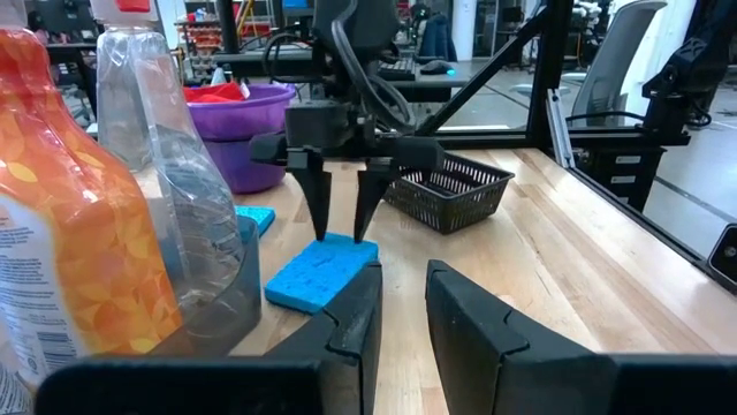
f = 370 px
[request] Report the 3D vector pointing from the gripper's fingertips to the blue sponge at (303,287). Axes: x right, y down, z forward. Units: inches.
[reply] (-2.6, 1.8, 8.0)
